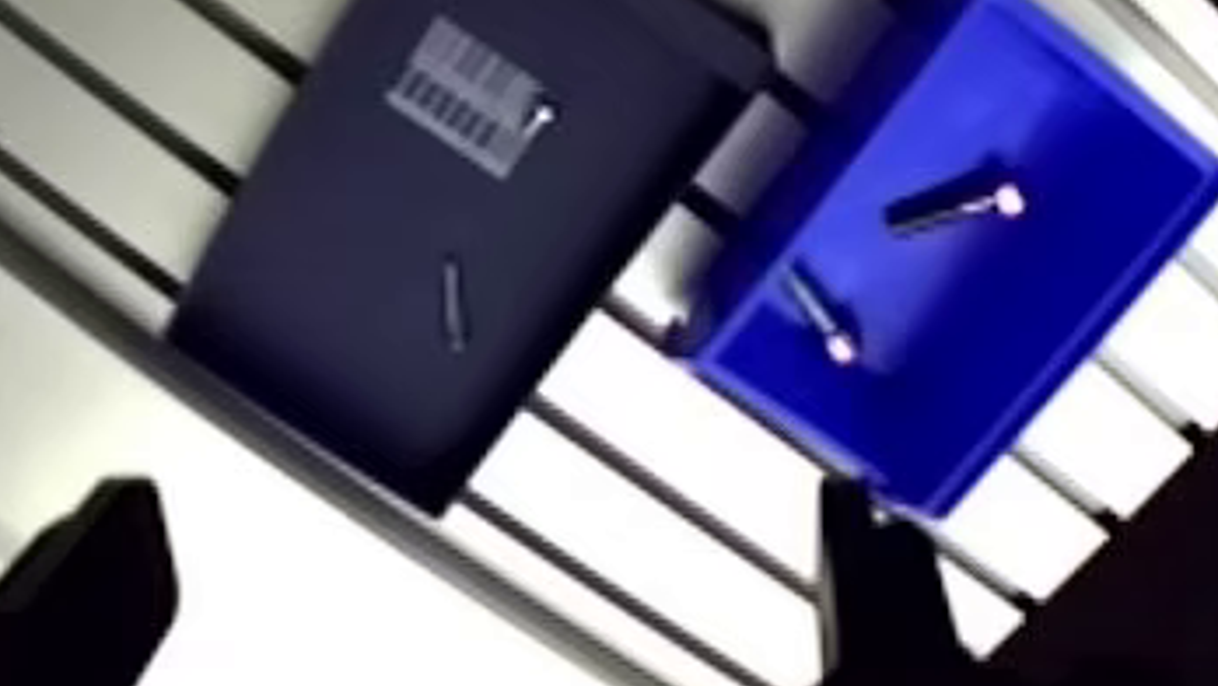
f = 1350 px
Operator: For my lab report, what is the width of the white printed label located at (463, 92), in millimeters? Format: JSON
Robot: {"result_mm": 35}
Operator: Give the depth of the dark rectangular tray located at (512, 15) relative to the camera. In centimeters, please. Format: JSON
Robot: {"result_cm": 43.8}
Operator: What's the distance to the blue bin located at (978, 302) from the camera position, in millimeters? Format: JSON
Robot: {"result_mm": 480}
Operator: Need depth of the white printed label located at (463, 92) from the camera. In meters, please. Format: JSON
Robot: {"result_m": 0.447}
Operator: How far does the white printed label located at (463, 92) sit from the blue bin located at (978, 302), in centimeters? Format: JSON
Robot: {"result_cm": 19.6}
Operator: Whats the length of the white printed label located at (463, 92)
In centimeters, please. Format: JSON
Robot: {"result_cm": 5.1}
